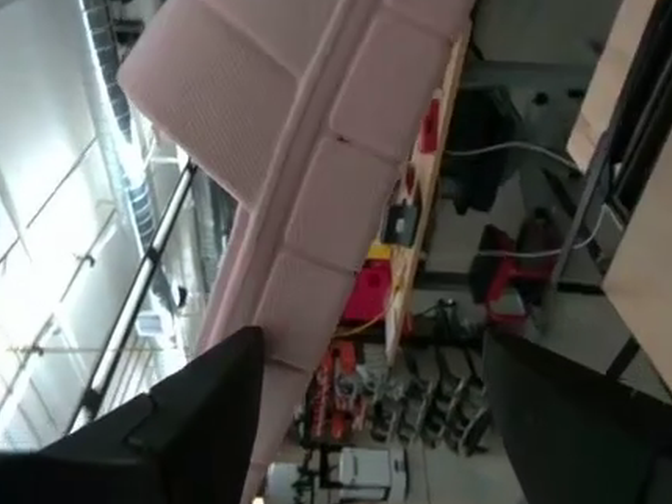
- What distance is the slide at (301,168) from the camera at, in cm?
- About 9.7 cm.
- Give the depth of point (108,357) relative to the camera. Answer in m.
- About 2.909 m.
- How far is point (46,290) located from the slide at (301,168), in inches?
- About 151.1 in.
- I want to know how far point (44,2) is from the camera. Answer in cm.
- About 321.9 cm.
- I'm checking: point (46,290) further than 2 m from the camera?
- Yes.
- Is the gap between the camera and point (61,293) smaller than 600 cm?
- Yes.
